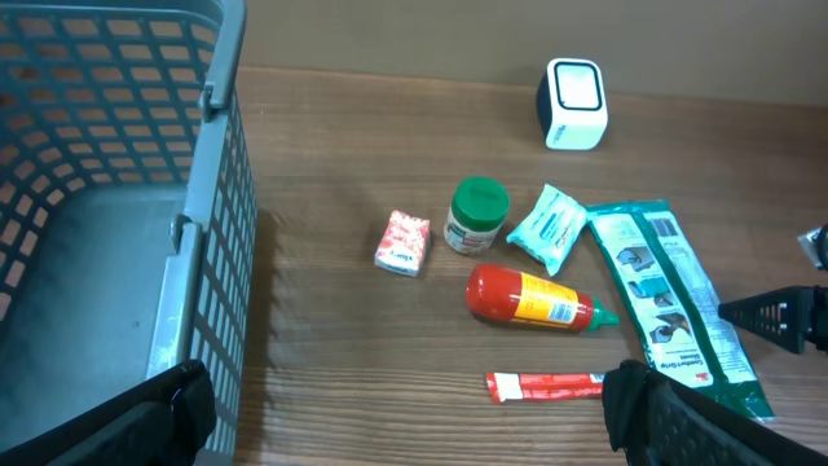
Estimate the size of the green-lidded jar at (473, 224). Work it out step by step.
Real span ≈ 9.8 cm
Endpoints: (464, 253), (489, 178)
Span in pixels = √((489 − 464)² + (253 − 178)²) = 79 px
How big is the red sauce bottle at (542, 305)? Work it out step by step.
Real span ≈ 18.9 cm
Endpoints: (467, 286), (618, 324)
Span in pixels = √((618 − 467)² + (324 − 286)²) = 156 px
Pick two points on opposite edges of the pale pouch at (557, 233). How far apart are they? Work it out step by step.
Real span ≈ 6.6 cm
Endpoints: (530, 214), (572, 244)
Span in pixels = √((572 − 530)² + (244 − 214)²) = 52 px
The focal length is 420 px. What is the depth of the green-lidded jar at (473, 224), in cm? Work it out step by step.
Distance = focal length × real span / span in pixels = 420 × 9.8 / 79 = 52.1 cm
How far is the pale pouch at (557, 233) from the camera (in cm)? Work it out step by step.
Distance = focal length × real span / span in pixels = 420 × 6.6 / 52 = 53.3 cm
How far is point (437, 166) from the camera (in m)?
0.626
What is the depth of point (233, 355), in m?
0.365
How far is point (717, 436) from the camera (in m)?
0.064
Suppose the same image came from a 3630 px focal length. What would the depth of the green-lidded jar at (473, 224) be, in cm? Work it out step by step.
Distance = focal length × real span / span in pixels = 3630 × 9.8 / 79 = 450.3 cm
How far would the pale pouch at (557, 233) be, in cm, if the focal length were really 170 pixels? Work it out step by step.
Distance = focal length × real span / span in pixels = 170 × 6.6 / 52 = 21.6 cm
